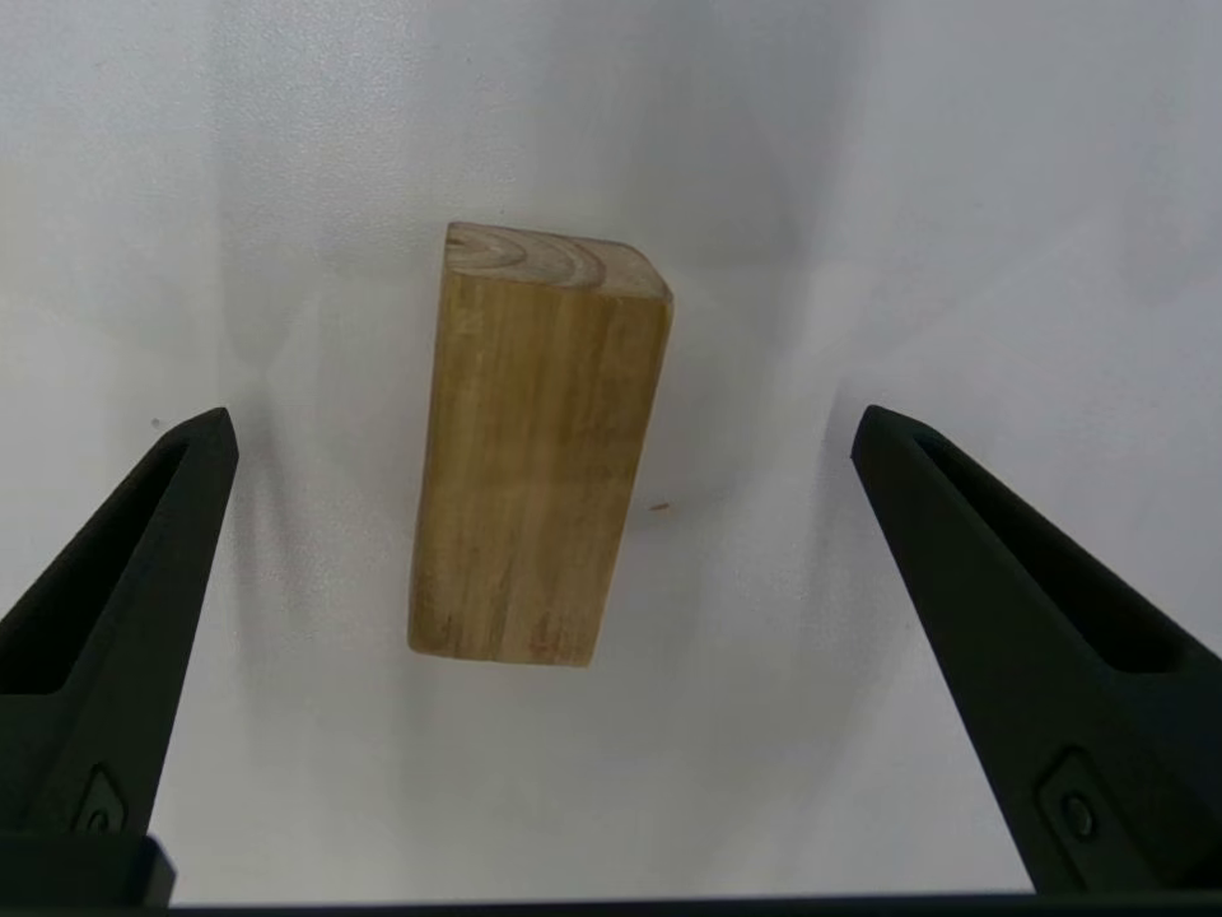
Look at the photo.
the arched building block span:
6 cm
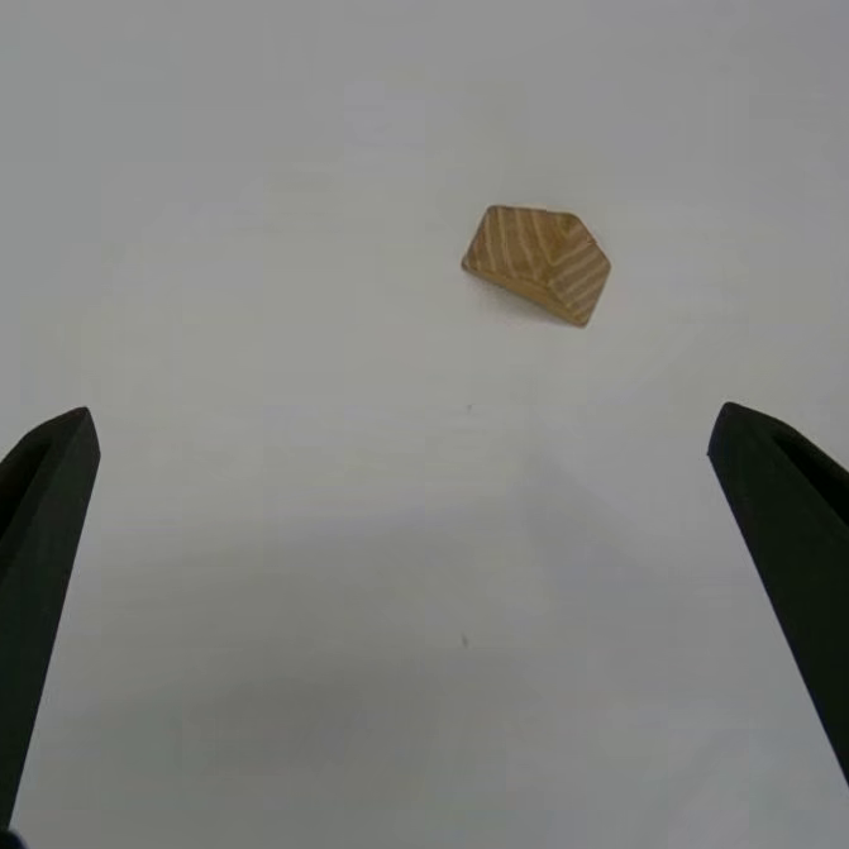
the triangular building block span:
5 cm
